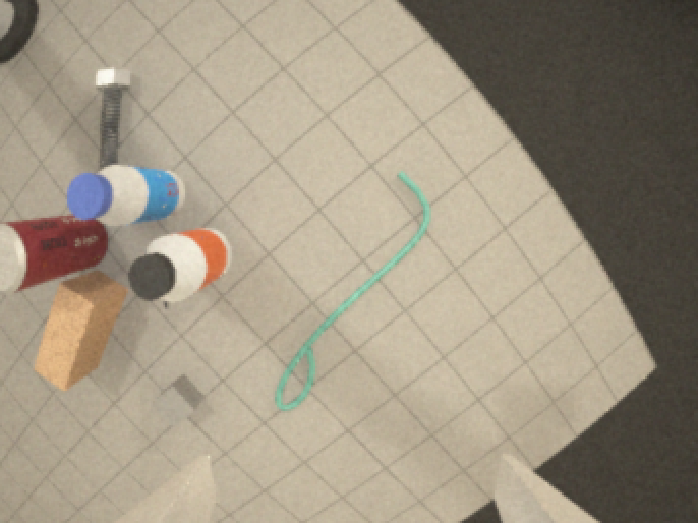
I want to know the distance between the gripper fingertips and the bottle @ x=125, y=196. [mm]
Approximately 255 millimetres.

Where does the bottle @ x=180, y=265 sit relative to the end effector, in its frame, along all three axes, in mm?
Left 117 millimetres; up 38 millimetres; forward 184 millimetres.

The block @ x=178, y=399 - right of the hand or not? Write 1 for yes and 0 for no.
0

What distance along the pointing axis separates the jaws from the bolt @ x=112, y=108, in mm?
Approximately 266 millimetres.

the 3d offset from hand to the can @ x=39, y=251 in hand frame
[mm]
Left 231 millimetres; up 54 millimetres; forward 175 millimetres.

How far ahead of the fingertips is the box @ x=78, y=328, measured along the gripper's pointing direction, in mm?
Approximately 221 millimetres.

